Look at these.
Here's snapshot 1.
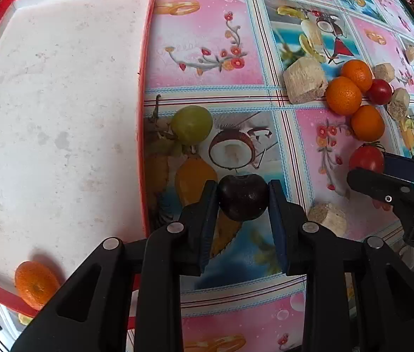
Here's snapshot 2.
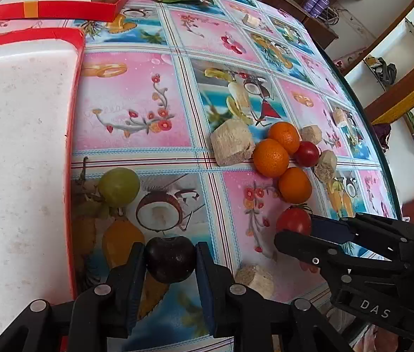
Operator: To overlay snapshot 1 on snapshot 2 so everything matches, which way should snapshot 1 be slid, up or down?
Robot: down
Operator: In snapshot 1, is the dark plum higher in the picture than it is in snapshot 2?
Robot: yes
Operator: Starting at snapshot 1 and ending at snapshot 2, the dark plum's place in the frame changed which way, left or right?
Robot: left
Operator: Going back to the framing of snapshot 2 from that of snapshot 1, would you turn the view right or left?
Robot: right
